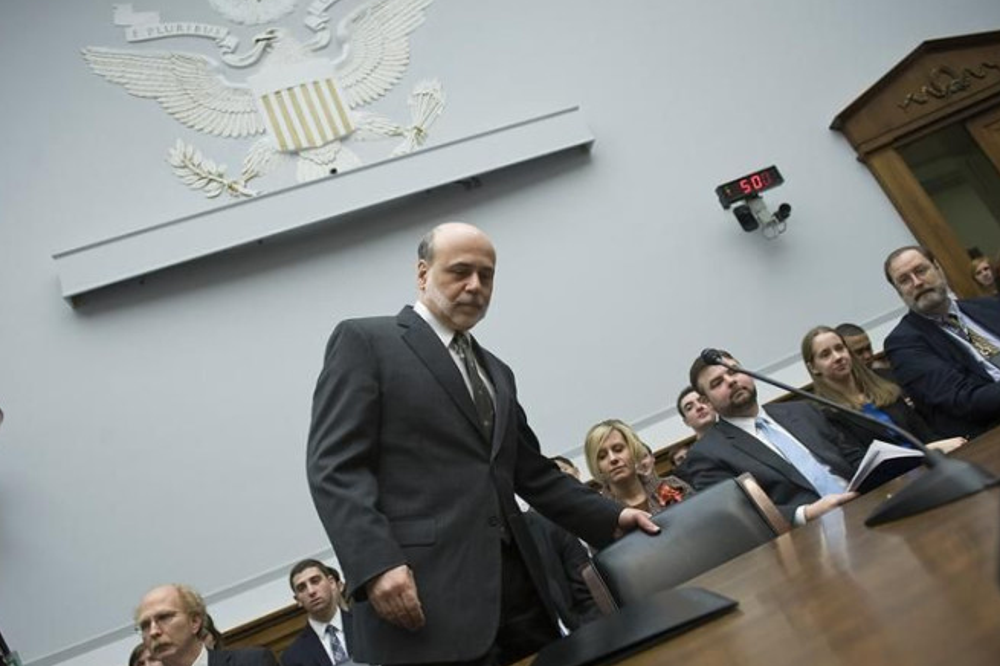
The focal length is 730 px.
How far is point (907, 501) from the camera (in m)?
0.895
